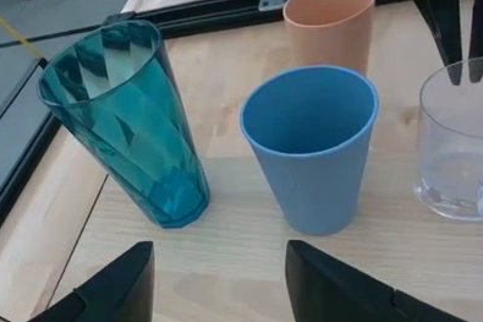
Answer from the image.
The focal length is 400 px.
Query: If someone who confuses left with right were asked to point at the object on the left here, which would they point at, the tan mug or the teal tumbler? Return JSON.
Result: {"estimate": "the tan mug"}
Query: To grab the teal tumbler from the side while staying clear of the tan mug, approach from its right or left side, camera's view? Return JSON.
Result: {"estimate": "left"}
